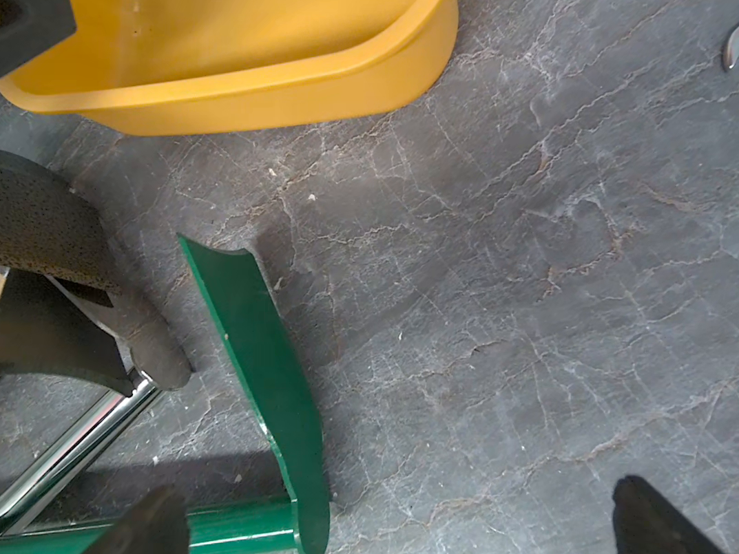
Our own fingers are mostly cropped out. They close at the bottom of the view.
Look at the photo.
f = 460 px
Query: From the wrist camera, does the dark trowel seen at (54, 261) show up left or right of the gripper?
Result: Left.
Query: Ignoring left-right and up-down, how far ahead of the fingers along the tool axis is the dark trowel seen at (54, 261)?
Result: 14.4 cm.
